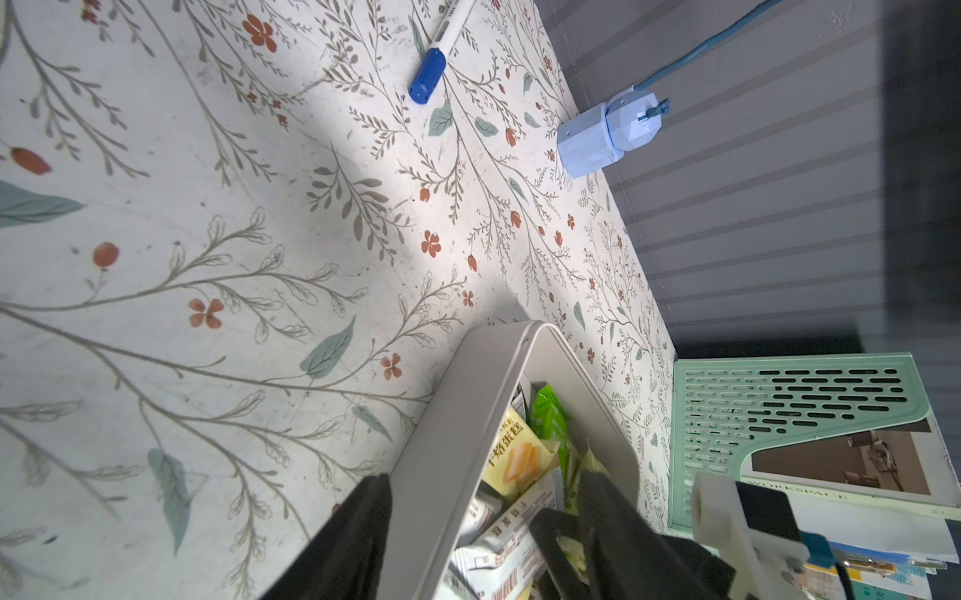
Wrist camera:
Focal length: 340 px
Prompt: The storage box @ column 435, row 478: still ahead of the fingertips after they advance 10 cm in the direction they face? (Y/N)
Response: N

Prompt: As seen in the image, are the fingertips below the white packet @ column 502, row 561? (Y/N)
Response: N.

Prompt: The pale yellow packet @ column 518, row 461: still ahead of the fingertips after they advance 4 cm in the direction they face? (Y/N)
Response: Y

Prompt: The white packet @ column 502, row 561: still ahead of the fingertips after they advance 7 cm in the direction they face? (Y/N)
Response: N

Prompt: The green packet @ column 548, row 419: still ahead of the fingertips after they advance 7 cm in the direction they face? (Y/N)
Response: Y

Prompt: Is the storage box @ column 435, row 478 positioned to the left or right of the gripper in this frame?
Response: For the storage box @ column 435, row 478, it's left.

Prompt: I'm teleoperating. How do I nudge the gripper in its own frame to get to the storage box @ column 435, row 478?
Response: Shift 2.1 cm left, 5.8 cm down and 4.7 cm forward.

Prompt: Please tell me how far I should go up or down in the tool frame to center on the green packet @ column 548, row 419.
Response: It's 10.6 cm down.

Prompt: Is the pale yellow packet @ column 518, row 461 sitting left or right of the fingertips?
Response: Right, that's it.

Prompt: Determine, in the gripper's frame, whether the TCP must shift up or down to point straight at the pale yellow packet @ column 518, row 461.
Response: Shift down.

